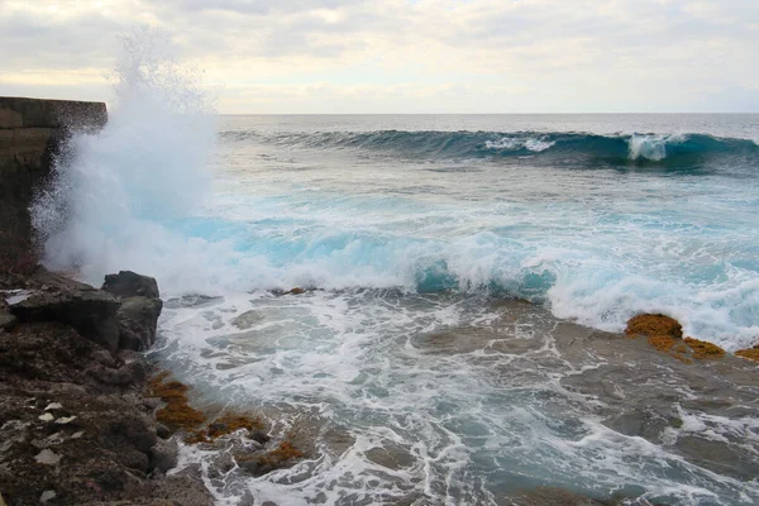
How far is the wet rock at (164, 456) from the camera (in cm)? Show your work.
Edges: (164, 439), (164, 473)
Real span ≈ 24.1 cm
Span in pixels = 473 − 439 = 34 px
Focal length ≈ 560 px
Depth = focal length × real span ÷ span in pixels = 560 × 24.1 ÷ 34 = 396.9 cm
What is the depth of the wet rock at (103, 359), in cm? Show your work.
Edges: (91, 352), (116, 364)
Real span ≈ 25.0 cm
Span in pixels = √((116 − 91)² + (364 − 352)²) = 28 px
Depth = focal length × real span ÷ span in pixels = 560 × 25.0 ÷ 28 = 500.0 cm
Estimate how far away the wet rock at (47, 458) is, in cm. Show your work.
Edges: (35, 455), (59, 461)
Real span ≈ 14.6 cm
Span in pixels = √((59 − 35)² + (461 − 455)²) = 25 px
Depth = focal length × real span ÷ span in pixels = 560 × 14.6 ÷ 25 = 327.0 cm
